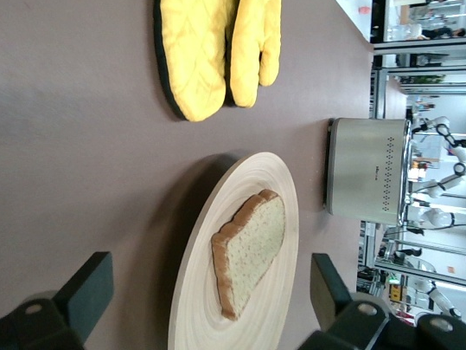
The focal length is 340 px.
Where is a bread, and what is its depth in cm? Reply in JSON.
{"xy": [245, 245], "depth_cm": 39.1}
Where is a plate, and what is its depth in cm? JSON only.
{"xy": [198, 327], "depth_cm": 33.6}
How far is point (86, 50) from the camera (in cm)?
22.8
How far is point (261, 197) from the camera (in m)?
0.425
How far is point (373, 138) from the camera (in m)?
0.769
